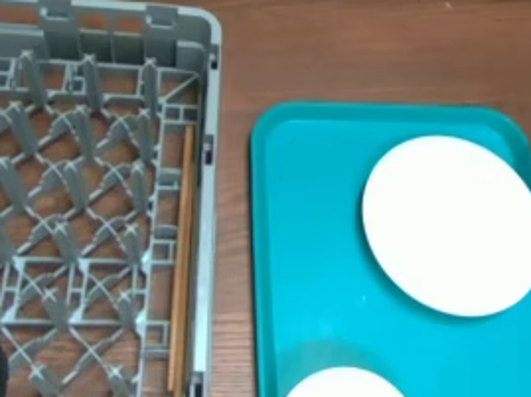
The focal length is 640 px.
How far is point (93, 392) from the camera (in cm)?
50.1
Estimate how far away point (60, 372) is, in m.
0.504
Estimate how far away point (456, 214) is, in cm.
64.3
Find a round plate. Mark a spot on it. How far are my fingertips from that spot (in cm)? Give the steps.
Where the fingertips would meet: at (307, 355), depth ~ 9.5 cm
Round plate: at (455, 224), depth ~ 63.8 cm
Forward = object depth - fingertip depth = 63.8 - 9.5 = 54.3 cm
Right of the fingertips ~ 14.1 cm
Down from the fingertips ~ 6.2 cm
Distance = sqrt(forward**2 + right**2 + down**2) = sqrt(54.3**2 + 14.1**2 + 6.2**2) = 56.4 cm
